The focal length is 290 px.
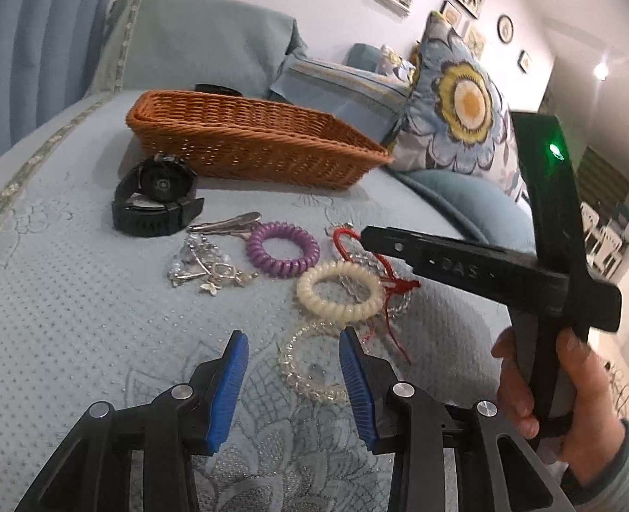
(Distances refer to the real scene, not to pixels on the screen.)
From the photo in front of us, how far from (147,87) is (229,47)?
36.1cm

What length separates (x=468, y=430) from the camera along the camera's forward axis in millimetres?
61

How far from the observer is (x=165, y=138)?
7.91 inches

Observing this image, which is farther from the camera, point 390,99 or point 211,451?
point 390,99

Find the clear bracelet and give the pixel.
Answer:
[300, 368]

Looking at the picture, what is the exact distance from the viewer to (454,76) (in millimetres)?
435

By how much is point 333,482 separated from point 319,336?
8.2 centimetres

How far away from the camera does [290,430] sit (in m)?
0.109

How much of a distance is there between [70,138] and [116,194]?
269 mm

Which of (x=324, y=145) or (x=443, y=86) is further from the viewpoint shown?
(x=443, y=86)

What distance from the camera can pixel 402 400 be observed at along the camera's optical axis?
71mm

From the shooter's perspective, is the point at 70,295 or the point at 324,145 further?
the point at 324,145

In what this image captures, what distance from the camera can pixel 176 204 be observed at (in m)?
0.175

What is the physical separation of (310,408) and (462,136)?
578 mm

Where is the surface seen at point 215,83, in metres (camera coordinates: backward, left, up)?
(-0.925, 0.377, 0.684)

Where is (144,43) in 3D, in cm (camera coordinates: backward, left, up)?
(-70.5, 61.9, 81.8)

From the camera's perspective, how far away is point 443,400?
145 millimetres

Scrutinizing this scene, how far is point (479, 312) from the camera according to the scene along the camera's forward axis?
0.236 m
